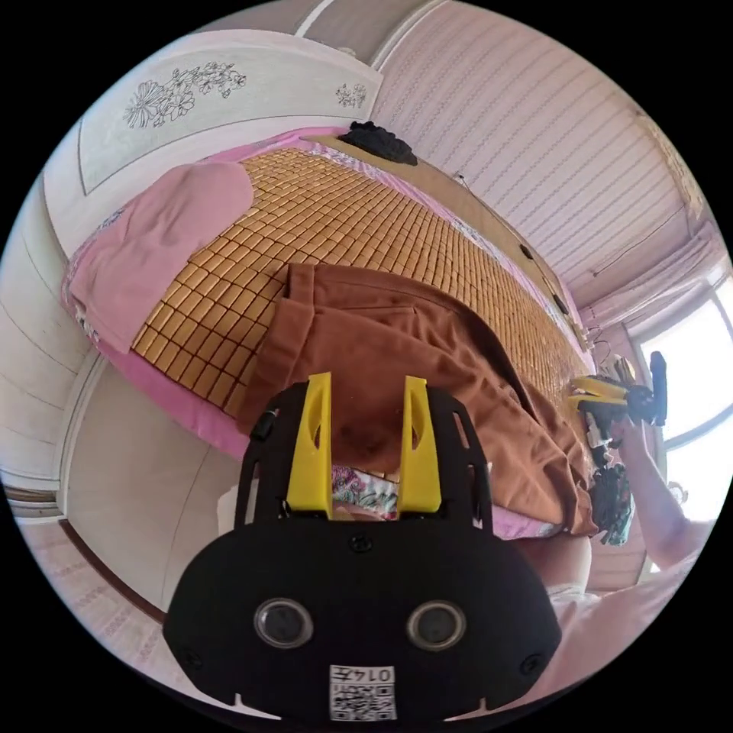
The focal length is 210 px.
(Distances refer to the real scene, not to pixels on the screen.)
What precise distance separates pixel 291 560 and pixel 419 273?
0.534m

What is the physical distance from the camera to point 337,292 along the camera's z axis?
1.056 feet

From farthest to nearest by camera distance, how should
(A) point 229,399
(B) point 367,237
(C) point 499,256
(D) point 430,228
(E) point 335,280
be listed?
(C) point 499,256 > (D) point 430,228 > (B) point 367,237 > (E) point 335,280 > (A) point 229,399

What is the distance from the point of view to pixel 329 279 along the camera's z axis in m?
0.321

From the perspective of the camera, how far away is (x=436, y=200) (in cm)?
77.0

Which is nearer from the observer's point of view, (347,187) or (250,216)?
(250,216)

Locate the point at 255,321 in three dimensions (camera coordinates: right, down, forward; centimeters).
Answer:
(-16.2, -7.5, 27.8)

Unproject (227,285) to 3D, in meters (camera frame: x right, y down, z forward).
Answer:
(-0.220, -0.139, 0.276)

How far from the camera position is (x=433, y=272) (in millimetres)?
493

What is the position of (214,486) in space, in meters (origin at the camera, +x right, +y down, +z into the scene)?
(-0.535, 0.393, 0.570)

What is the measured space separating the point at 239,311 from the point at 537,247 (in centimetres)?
229.3

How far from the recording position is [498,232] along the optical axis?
0.997m

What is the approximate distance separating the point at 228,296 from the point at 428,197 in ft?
3.130

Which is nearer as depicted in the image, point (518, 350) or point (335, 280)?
point (335, 280)

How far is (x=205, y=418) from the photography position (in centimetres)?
22.5

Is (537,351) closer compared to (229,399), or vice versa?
(229,399)

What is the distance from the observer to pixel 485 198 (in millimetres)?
1242

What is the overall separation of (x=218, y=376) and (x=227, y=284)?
5.95 inches

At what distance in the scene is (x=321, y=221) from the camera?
410 mm

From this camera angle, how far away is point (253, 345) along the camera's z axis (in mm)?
266

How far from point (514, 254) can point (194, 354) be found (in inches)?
57.36

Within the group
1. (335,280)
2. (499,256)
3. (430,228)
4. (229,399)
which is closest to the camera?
(229,399)

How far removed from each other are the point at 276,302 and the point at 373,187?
63.3 cm
